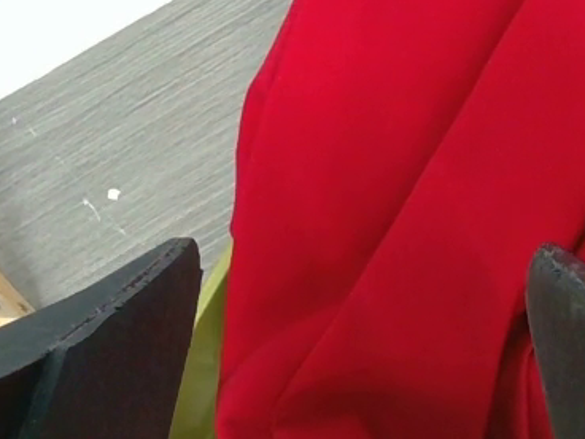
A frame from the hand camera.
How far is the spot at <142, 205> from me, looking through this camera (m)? The camera is 0.450 metres from the spot at <142, 205>.
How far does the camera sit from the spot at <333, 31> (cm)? Depth: 22.8 centimetres.
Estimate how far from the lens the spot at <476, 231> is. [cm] The camera is 19.7 centimetres from the spot at <476, 231>.
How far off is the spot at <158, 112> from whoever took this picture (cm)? 46.0 centimetres from the camera.
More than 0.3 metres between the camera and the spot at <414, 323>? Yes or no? No
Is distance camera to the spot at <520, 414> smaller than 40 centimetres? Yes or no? Yes
